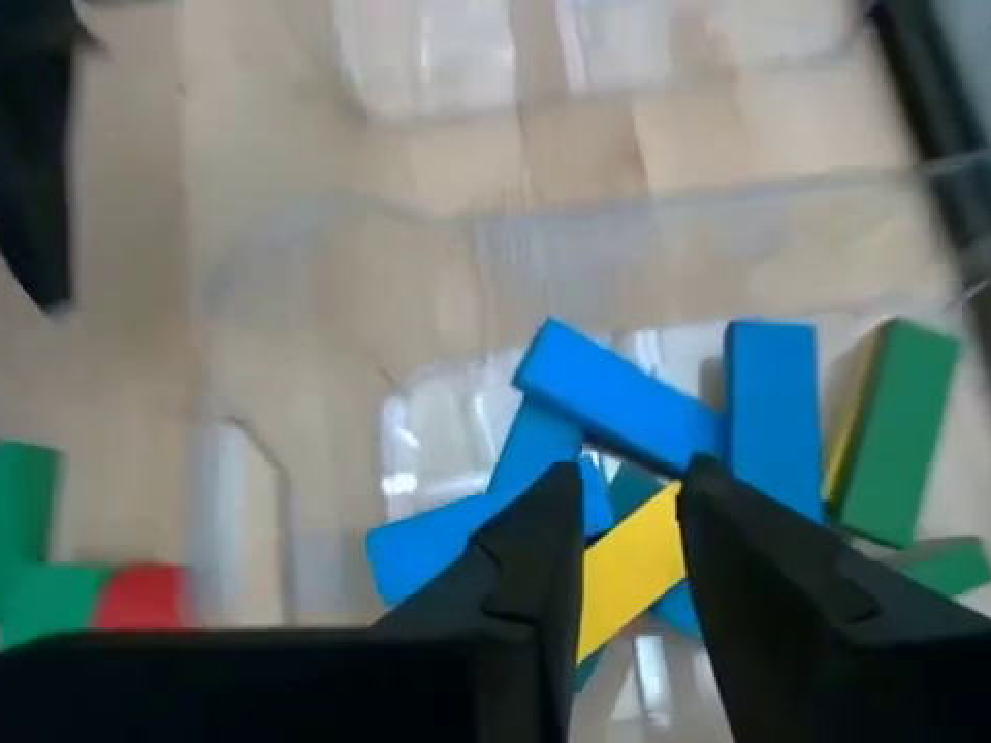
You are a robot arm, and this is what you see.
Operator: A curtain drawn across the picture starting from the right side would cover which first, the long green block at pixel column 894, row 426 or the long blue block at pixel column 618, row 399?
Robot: The long green block
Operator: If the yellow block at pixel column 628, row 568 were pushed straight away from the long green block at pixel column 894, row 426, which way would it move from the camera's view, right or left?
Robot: Left
